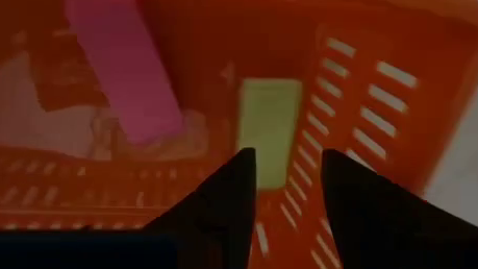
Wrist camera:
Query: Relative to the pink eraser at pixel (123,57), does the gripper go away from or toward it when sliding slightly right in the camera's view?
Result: Away from.
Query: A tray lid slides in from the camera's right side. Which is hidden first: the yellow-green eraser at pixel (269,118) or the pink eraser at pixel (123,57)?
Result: The yellow-green eraser.
